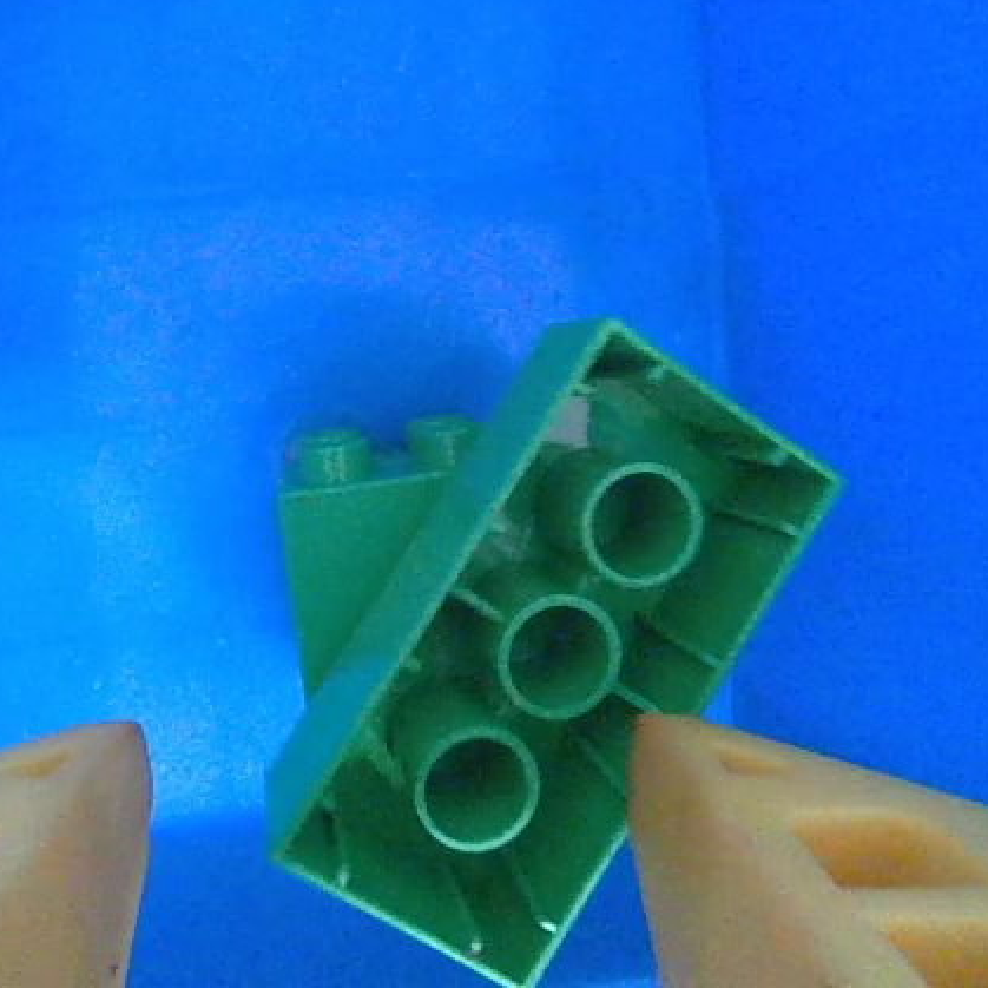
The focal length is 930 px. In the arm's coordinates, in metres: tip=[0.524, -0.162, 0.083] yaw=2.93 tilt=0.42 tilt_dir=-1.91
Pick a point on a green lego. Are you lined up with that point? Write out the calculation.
Green lego: pixel (531, 581)
Going straight down, the gripper lands at: (381, 742)
Gap right in the image ~ 0.017 m
Gap up in the image ~ 0.018 m
Image right, in the arm's axes = (cos(yaw), sin(yaw)) = (cos(2.93), sin(2.93)) = (-0.978, 0.210)
Image up, in the arm's axes = (-sin(yaw), cos(yaw)) = (-0.210, -0.978)
Move = gap right * image right + gap up * image up = 0.017 * (-0.978, 0.210) + 0.018 * (-0.210, -0.978) = (-0.020, -0.014) m
Target = tip + move = (0.524, -0.162) + (-0.020, -0.014) = (0.504, -0.176) m
Distance to move = sqrt((-0.020)**2 + (-0.014)**2) = 0.024 m
Lined up (within 0.02 m)? 0.024 >= 0.02, so no
